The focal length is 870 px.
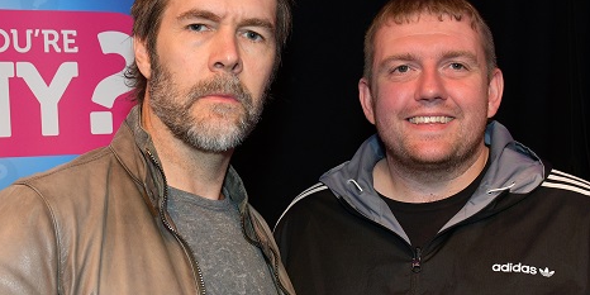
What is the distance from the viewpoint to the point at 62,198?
5.60 ft

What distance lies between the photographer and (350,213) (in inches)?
93.8

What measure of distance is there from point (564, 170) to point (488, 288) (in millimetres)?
1396

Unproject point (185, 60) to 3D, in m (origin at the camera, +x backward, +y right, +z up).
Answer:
(-1.97, -0.25, 0.20)

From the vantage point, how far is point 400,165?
234cm

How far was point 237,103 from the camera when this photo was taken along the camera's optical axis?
197 centimetres

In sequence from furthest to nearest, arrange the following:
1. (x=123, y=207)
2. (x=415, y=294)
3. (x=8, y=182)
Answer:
(x=8, y=182) → (x=415, y=294) → (x=123, y=207)

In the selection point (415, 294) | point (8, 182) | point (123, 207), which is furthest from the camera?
point (8, 182)

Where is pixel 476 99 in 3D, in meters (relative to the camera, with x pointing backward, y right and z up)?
(-2.34, 0.48, 0.12)

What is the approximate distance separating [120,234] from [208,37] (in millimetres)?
518

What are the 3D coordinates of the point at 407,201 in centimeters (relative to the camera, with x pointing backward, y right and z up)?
(-238, 30, -15)

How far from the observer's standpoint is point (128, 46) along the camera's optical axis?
2842 millimetres

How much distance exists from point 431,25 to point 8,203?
4.05 ft

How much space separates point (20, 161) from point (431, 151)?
123cm

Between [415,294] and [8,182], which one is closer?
[415,294]

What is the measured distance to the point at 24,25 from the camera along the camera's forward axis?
8.58 feet

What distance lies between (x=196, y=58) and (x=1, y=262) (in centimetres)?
66

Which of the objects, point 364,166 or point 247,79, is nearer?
point 247,79

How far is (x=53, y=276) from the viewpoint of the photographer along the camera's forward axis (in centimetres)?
163

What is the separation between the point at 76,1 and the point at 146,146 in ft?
3.41

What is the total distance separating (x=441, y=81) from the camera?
2.31 metres

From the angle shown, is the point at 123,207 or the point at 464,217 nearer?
the point at 123,207

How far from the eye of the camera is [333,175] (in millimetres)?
2428
